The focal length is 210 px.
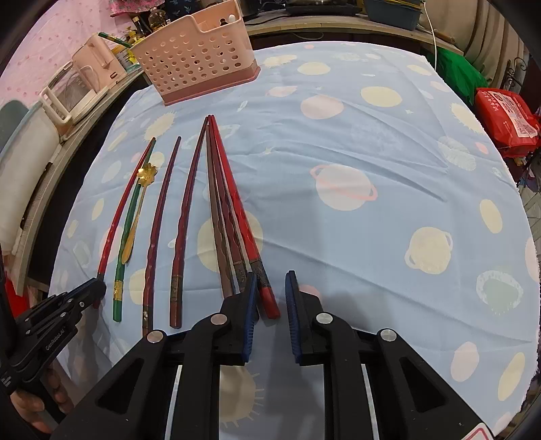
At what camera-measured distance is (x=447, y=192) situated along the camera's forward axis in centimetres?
12.7

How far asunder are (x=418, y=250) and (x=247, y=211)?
0.128m

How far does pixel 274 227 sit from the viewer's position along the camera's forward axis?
14.8cm

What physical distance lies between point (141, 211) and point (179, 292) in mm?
108

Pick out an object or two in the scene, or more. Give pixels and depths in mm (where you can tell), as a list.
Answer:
- bright red chopstick (236, 202): 162 mm
- red bag (507, 114)

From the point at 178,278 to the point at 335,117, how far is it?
20.5 cm

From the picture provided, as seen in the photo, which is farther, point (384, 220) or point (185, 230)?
point (185, 230)

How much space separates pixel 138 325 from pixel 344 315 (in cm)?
16.2

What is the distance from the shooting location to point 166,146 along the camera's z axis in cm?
23.4

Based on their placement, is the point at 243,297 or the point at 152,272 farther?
the point at 152,272

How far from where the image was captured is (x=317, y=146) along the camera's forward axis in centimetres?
17.2

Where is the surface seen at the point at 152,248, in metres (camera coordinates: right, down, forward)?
(-0.106, 0.018, 0.163)

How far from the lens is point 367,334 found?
2.74 inches

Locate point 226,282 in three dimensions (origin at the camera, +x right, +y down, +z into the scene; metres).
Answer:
(-0.031, 0.037, 0.137)

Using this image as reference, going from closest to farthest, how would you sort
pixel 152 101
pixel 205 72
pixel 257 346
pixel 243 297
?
pixel 243 297, pixel 257 346, pixel 205 72, pixel 152 101

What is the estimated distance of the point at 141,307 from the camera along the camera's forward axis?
145 millimetres

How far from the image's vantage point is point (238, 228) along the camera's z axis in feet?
0.502

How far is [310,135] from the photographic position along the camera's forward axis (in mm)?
180
